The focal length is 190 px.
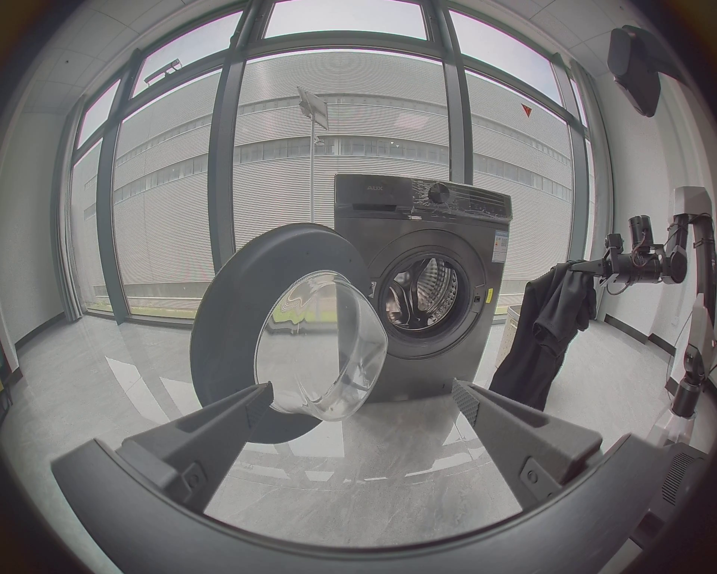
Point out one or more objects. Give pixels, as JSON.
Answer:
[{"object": "machine", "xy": [426, 276]}]

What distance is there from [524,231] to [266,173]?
6.339 feet

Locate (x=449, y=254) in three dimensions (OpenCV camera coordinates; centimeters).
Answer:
(28.6, -10.1, 57.2)

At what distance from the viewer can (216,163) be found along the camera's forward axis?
849mm

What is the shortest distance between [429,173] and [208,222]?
1384 millimetres

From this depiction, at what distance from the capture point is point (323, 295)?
0.365m

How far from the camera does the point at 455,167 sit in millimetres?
1015

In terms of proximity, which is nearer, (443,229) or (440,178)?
(443,229)

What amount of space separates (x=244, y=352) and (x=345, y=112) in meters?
1.372

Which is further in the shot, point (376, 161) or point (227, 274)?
point (376, 161)

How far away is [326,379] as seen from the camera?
1.358 ft

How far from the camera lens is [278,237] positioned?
265 mm

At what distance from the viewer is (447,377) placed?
71.9cm

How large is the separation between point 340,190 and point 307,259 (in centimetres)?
27.9

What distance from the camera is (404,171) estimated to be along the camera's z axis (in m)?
1.067

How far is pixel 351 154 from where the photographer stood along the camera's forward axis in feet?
3.364

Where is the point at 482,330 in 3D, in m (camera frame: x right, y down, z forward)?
(0.483, 0.168, 0.663)

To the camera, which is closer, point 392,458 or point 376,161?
point 392,458
